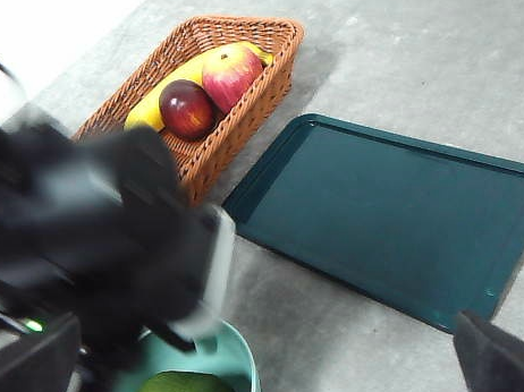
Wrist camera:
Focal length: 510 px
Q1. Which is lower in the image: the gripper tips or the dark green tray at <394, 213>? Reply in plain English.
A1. The gripper tips are lower in the image.

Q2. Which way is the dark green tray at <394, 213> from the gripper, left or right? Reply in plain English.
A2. From the hand's current position, the dark green tray at <394, 213> is to the right.

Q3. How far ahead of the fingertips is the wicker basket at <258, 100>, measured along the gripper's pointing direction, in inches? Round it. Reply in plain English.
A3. Only counting the approach direction, the wicker basket at <258, 100> is forward of the fingertip plane by 17 inches.

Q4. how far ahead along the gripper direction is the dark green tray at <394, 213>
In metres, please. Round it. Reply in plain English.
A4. The fingertips would come level with the dark green tray at <394, 213> after a forward move of 0.31 metres.

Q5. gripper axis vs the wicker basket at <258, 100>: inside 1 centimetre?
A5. nope

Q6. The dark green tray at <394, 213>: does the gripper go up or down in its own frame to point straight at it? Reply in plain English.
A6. In the gripper's frame, the vertical direction toward the dark green tray at <394, 213> is down.

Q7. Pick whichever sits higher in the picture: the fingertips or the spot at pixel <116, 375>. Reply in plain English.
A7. The fingertips are higher in the picture.

